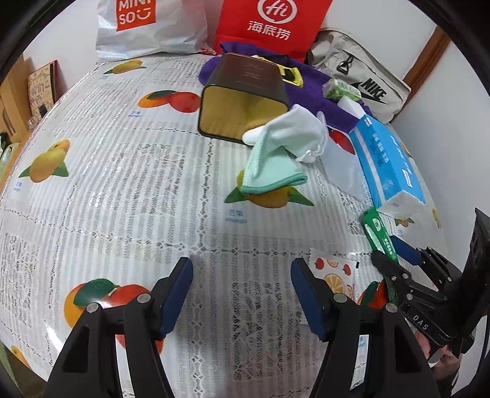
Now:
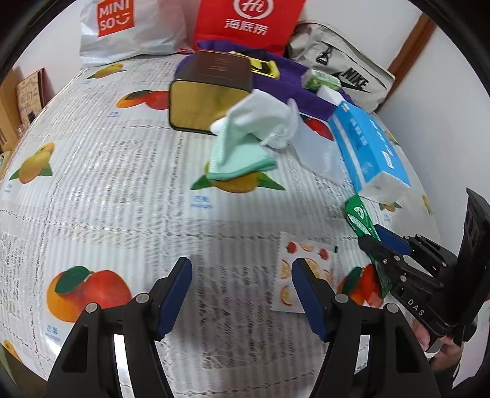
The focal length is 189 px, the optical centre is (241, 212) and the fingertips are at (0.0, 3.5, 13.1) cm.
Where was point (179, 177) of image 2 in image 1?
[212, 188]
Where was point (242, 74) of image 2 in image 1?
[273, 83]
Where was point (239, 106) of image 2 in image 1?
[278, 120]
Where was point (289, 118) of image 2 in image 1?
[322, 134]
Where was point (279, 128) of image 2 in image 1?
[314, 144]
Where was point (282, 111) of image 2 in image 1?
[318, 128]
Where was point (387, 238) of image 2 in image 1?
[402, 249]
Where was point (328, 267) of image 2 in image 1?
[350, 282]
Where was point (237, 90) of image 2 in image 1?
[270, 100]
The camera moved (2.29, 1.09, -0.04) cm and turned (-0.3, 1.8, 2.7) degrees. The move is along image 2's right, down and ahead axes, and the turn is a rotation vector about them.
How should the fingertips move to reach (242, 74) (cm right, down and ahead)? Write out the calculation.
In image 1: (273, 83)
Lens distortion: too large to triangulate
Depth ~ 15.7 cm
Right of the camera ~ 0.0 cm
Down from the camera ~ -14.4 cm
From the fingertips = (right, down, depth) - fingertips = (0.0, -14.4, 15.7) - (0.0, 3.5, 13.1) = (0.0, -17.9, 2.6) cm
Would the fingertips close on that exact spot? no
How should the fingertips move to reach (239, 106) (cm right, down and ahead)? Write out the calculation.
In image 1: (278, 120)
Lens distortion: too large to triangulate
Depth ~ 13.1 cm
Right of the camera ~ -0.2 cm
Down from the camera ~ -8.3 cm
From the fingertips = (right, down, depth) - fingertips = (-0.2, -8.3, 13.1) - (0.0, 3.5, 13.1) = (-0.2, -11.8, 0.0) cm
Would the fingertips close on that exact spot? no
